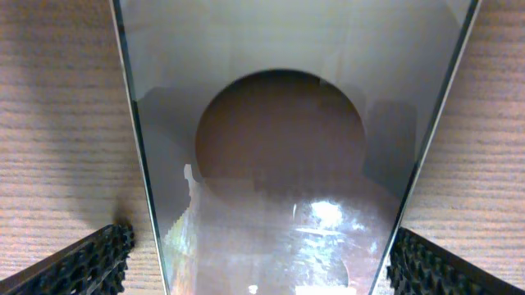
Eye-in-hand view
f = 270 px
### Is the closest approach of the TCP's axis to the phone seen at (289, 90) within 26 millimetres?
No

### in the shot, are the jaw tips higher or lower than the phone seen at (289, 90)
Lower

